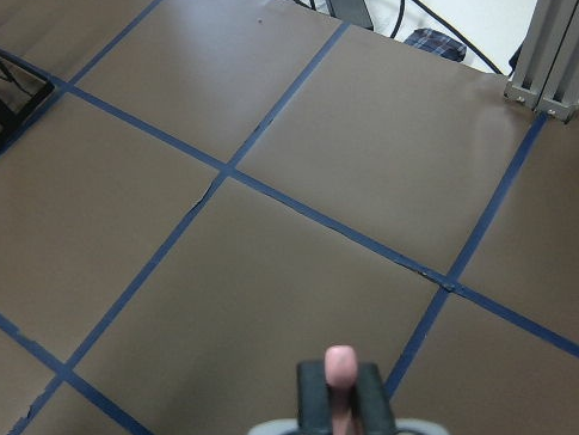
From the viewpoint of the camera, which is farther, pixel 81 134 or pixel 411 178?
pixel 81 134

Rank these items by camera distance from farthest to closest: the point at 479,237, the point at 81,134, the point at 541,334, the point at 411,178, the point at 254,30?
the point at 254,30 → the point at 81,134 → the point at 411,178 → the point at 479,237 → the point at 541,334

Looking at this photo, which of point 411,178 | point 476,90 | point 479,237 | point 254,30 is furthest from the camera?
point 254,30

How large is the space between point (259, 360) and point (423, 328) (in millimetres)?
140

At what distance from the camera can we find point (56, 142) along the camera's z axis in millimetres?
612

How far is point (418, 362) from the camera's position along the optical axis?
1.481 ft

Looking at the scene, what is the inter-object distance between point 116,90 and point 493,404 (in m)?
0.506

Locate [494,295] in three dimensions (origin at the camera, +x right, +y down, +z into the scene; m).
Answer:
(0.174, 0.066, 0.469)

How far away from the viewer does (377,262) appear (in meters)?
0.497

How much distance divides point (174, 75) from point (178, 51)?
0.038m

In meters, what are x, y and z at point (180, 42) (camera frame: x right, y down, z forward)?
(-0.132, -0.212, 0.663)

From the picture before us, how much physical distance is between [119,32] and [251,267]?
0.370 metres

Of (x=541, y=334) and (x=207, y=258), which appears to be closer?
(x=541, y=334)

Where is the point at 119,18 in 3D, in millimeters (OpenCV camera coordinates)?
(-216, -253, 697)

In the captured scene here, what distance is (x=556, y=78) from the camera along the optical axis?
501mm

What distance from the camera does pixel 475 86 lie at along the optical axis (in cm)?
57.5

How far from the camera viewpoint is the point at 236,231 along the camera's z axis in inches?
20.87

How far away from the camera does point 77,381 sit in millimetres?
482

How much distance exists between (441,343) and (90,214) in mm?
358

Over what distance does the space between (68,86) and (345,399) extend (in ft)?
1.987

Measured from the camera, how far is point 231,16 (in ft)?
2.207

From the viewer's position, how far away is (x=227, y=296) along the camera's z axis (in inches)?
19.68

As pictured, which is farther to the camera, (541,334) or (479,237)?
(479,237)
